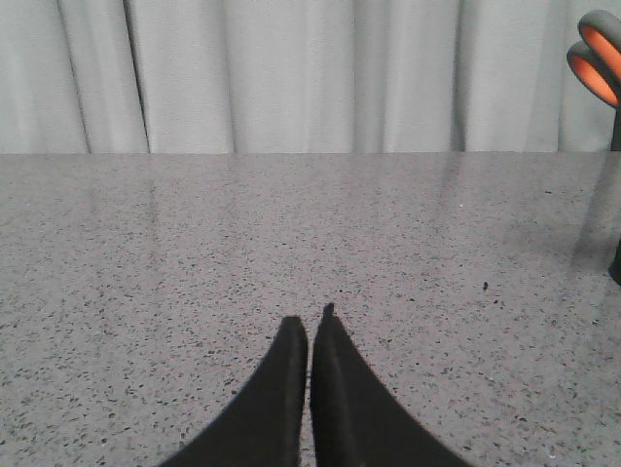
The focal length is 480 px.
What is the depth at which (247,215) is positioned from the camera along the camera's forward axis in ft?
1.41

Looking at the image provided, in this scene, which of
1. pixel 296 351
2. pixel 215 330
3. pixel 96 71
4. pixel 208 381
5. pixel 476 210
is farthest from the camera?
pixel 96 71

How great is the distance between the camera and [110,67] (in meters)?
0.55

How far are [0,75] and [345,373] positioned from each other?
24.04 inches

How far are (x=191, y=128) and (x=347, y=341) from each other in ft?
1.77

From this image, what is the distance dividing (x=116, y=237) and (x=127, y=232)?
0.42 inches

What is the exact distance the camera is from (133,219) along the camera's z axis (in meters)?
0.42

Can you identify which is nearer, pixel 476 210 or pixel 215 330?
pixel 215 330

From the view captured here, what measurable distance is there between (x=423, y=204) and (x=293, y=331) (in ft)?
1.26

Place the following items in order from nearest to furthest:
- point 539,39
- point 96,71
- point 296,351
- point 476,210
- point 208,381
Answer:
point 296,351
point 208,381
point 476,210
point 96,71
point 539,39

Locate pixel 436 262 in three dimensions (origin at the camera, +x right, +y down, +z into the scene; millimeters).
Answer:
(93, 22, 357)

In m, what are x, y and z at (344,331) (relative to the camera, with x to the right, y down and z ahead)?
(0.007, 0.021, 0.104)

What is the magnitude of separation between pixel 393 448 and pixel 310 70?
0.55 m

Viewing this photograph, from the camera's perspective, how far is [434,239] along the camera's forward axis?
393mm

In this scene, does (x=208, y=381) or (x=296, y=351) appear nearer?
(x=296, y=351)

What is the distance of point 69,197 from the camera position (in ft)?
1.51

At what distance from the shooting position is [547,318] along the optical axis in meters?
0.29

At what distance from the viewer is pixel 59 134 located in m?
0.58

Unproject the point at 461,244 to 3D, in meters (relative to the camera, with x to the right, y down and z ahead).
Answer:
(0.122, 0.008, 0.387)

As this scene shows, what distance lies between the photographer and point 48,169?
0.53 meters

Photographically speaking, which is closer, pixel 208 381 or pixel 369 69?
pixel 208 381

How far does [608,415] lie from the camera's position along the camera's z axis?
22.6 cm
